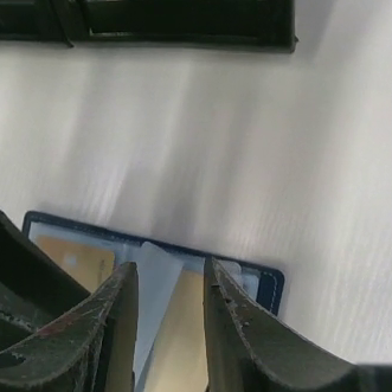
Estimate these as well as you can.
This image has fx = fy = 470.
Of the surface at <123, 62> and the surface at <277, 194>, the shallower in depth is the surface at <277, 194>.
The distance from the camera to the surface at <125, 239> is 0.26 m.
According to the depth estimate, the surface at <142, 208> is 0.26 m from the camera.
